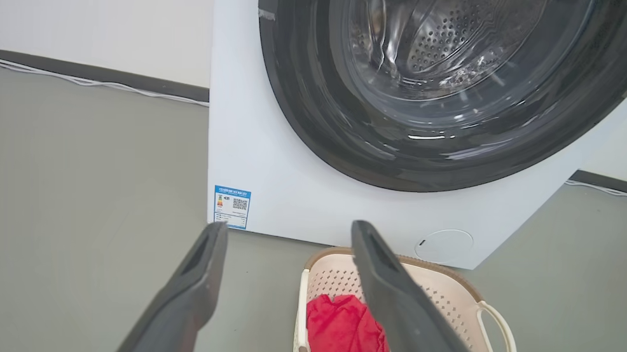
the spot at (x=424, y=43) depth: 46.3 cm
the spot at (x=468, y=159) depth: 51.3 cm
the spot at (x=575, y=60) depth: 42.9 cm
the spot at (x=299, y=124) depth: 48.0 cm
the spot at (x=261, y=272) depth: 61.4 cm
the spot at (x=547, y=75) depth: 44.9 cm
